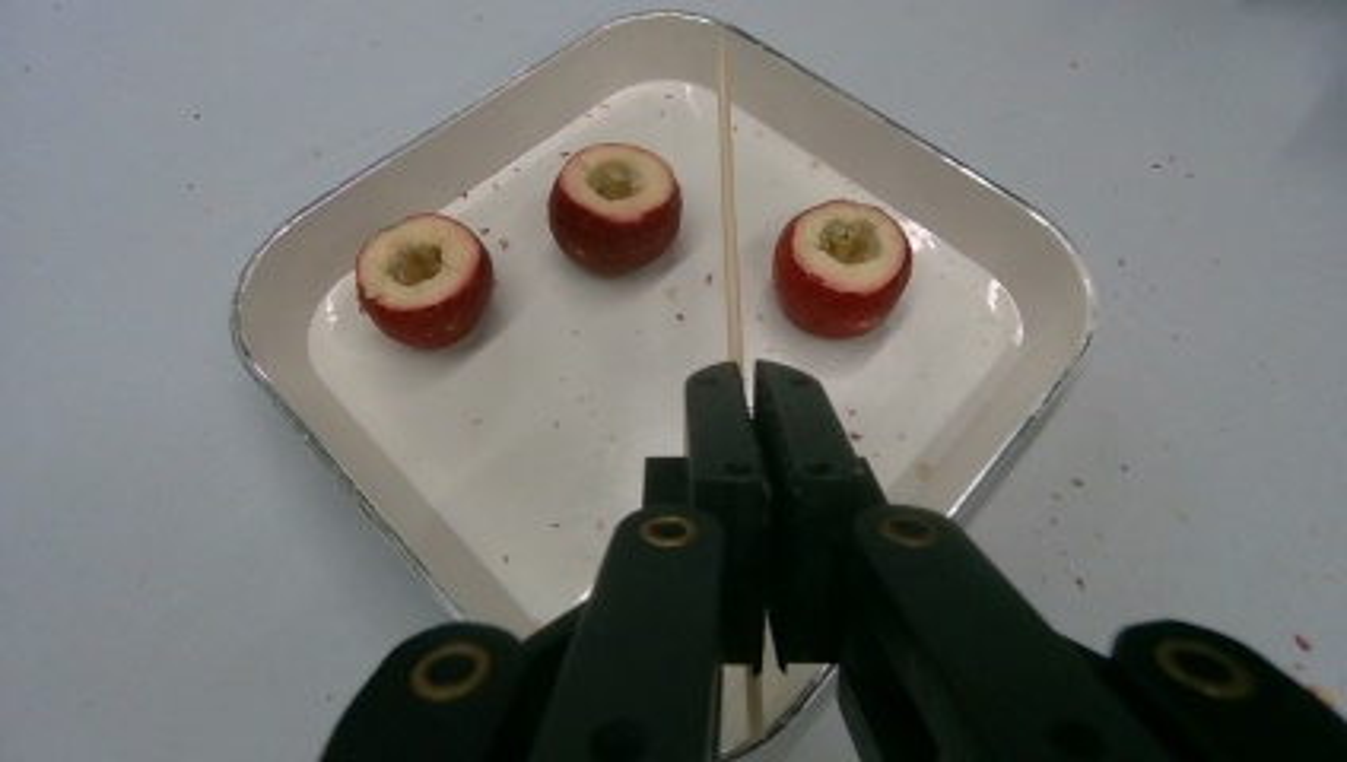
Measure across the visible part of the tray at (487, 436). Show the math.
True span ≈ 15.3 cm
Edges: (376, 517), (955, 160)
Apparent span = √((955 − 376)² + (517 − 160)²) = 680 px
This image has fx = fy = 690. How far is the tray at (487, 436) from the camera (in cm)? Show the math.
Distance from the camera = focal length × true span / apparent span = 690 × 15.3 / 680 = 15.5 cm
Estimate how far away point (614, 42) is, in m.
0.194
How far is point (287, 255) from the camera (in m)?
0.158
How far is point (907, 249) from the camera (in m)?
0.150
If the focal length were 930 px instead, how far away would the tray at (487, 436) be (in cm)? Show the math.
Distance from the camera = focal length × true span / apparent span = 930 × 15.3 / 680 = 20.9 cm
